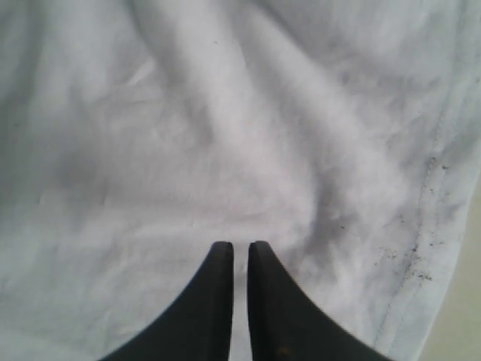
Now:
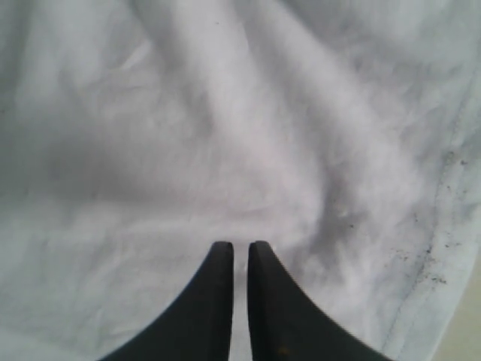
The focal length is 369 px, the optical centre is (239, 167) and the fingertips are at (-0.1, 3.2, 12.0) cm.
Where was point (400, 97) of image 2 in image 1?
[385, 108]
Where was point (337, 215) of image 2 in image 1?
[329, 217]
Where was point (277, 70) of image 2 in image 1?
[271, 84]
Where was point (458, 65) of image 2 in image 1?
[437, 78]
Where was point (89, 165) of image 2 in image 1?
[96, 174]
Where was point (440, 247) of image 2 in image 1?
[425, 246]
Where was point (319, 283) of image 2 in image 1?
[313, 281]
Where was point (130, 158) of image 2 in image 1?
[135, 167]
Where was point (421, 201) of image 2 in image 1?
[406, 204]
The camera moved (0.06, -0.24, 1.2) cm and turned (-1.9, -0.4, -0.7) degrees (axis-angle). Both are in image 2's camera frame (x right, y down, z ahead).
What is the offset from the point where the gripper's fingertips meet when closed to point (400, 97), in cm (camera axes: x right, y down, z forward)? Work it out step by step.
In image 1: (385, 108)
Lens distortion: small
With the camera's turn undone = (385, 108) rotated by (1.9, 0.4, 0.7) degrees = (390, 97)
Disparity in x = 390 - 400 = -10 px
Pixels from centre = 390 - 239 = 151 px
Depth = (focal length × move right - pixels from centre × move ahead) / disparity = (369 × 0.06 - 151 × 1.2) / (-10) = (22.14 - 181.2) / (-10) = -159.06 / (-10) = 15.9 cm
Right of the camera = (x - centre x) × depth / focal length = (400 - 239) × 15.9 / 369 = 6.9 cm
Down from the camera = (y - centre y) × depth / focal length = (97 - 167) × 15.9 / 369 = -3.0 cm
Offset = (right, down, depth) - fingertips = (6.9, -3.0, 15.9) - (-0.1, 3.2, 12.0) = (7.0, -6.2, 3.9) cm
Between the fingers? no
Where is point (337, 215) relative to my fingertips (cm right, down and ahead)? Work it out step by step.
In image 1: (329, 217)
Lens distortion: small
With the camera's turn undone = (329, 217) rotated by (1.9, 0.4, 0.7) degrees = (331, 206)
Disparity in y = 206 - 215 = -9 px, too small to triangulate
Estimated depth ≈ 15.7 cm
Right of the camera = (x - centre x) × depth / focal length = (337 - 239) × 15.7 / 369 = 4.2 cm
Down from the camera = (y - centre y) × depth / focal length = (215 - 167) × 15.7 / 369 = 2.0 cm
Offset = (right, down, depth) - fingertips = (4.2, 2.0, 15.7) - (-0.1, 3.2, 12.0) = (4.3, -1.2, 3.7) cm
Between the fingers? no
